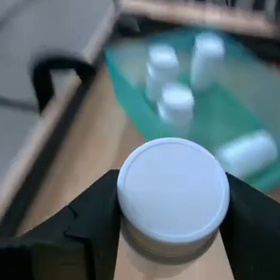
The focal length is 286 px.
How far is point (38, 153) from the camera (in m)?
0.343
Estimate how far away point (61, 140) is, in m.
0.366
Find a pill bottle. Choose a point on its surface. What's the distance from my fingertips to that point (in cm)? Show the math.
Where the fingertips would meet: at (172, 187), depth ~ 11.0 cm
Pill bottle: at (173, 196), depth ~ 9.0 cm
Forward = object depth - fingertip depth = 9.0 - 11.0 = -2.0 cm
Right of the fingertips ~ -0.2 cm
Down from the fingertips ~ -0.1 cm
Distance = sqrt(forward**2 + right**2 + down**2) = sqrt((-2.0)**2 + (-0.2)**2 + (-0.1)**2) = 2.0 cm
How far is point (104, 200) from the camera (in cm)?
7.9
